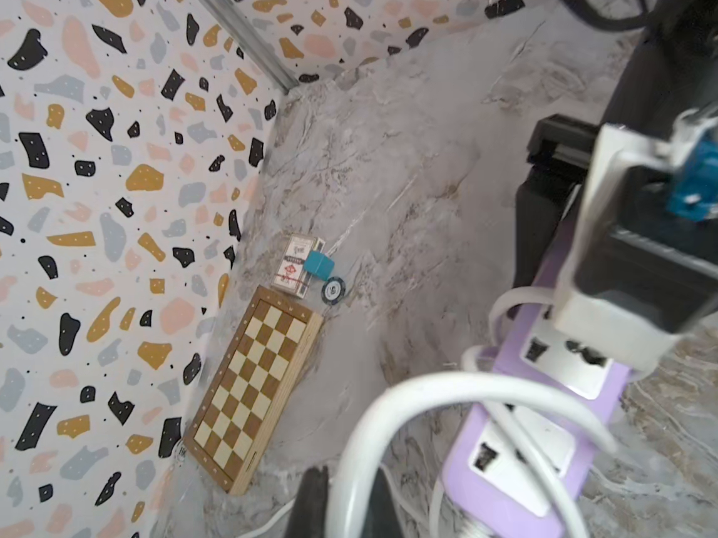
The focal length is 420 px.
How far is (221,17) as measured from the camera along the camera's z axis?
73.1cm

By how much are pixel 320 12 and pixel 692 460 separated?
29.99 inches

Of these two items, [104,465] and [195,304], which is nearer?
[104,465]

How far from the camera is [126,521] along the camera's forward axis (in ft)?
1.952

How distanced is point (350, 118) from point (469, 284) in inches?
14.47

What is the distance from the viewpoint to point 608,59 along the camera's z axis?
1.697 feet

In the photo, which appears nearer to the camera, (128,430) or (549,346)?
(549,346)

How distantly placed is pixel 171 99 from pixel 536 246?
24.99 inches

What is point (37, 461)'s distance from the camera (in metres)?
0.504

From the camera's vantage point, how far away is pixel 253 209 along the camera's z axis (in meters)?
0.761

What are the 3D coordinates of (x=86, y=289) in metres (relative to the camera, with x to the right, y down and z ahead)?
(-0.363, 0.025, 0.548)

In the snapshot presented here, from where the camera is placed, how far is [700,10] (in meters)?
0.164

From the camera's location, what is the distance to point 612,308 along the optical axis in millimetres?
125

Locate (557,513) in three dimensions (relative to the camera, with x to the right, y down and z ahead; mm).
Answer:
(79, 91, 175)

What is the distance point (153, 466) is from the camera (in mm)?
629

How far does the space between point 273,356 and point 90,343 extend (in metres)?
0.243

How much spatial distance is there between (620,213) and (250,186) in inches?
29.19

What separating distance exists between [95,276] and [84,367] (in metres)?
0.113

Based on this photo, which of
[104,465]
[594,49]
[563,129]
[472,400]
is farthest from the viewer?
[104,465]

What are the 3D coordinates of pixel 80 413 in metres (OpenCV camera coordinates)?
(-0.365, 0.175, 0.546)

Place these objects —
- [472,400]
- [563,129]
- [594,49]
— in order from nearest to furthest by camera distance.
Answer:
[472,400]
[563,129]
[594,49]

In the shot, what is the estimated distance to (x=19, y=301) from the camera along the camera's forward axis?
0.485 m

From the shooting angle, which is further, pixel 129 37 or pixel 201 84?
pixel 201 84
